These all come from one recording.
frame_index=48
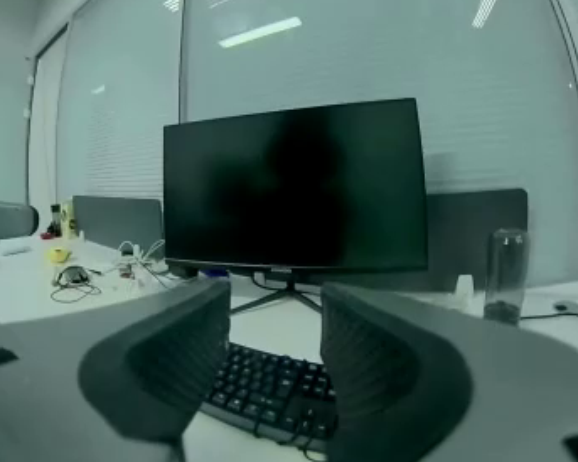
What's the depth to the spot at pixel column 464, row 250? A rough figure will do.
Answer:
about 555 mm
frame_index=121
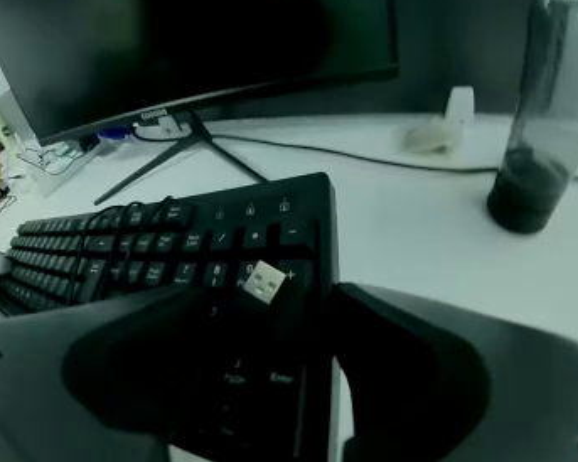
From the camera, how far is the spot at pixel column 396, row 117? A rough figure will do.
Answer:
about 353 mm
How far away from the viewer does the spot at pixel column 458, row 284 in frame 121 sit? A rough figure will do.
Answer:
about 210 mm
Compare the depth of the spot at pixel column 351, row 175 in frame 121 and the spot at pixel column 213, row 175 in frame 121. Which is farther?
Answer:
the spot at pixel column 213, row 175 in frame 121
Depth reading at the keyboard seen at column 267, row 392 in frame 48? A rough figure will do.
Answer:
about 344 mm
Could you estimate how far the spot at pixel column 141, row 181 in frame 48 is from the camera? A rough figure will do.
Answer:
about 970 mm
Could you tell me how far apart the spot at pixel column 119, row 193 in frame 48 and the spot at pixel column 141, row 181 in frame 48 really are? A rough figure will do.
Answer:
about 192 mm
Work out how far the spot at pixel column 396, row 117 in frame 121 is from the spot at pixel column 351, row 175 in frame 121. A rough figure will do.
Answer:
about 147 mm
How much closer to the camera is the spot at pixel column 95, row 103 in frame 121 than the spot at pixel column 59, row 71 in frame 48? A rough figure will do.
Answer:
977 mm
